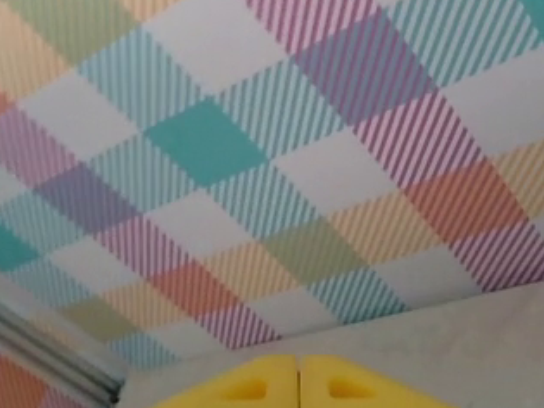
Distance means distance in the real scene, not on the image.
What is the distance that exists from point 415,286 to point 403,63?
29.4 cm

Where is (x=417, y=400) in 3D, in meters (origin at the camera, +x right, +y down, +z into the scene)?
(0.016, 0.022, 0.079)

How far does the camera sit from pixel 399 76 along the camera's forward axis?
1.757 feet

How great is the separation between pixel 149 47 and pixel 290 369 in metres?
0.504

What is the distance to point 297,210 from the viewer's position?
0.679 m

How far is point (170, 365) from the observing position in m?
0.971

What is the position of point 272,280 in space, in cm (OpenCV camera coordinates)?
(0.1, 8.5, 77.8)

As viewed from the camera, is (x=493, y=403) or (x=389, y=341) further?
(x=389, y=341)

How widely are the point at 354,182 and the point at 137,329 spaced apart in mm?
424

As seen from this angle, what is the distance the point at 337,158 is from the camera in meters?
0.616

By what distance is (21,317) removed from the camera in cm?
95.0

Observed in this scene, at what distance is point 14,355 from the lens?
961mm

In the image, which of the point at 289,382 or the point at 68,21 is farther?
the point at 68,21

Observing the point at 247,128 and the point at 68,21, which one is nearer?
the point at 68,21

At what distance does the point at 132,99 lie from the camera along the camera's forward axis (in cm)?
60.6

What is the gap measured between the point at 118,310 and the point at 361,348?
1.051ft

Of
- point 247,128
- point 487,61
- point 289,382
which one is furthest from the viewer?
point 247,128

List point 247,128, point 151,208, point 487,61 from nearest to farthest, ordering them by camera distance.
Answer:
point 487,61
point 247,128
point 151,208

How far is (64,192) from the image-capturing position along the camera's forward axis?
727mm

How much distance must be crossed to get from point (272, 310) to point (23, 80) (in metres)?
0.390

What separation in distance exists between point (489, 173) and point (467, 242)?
3.89 inches

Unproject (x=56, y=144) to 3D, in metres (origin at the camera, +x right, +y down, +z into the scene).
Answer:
(-0.212, -0.060, 0.670)

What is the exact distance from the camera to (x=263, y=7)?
50.8 cm
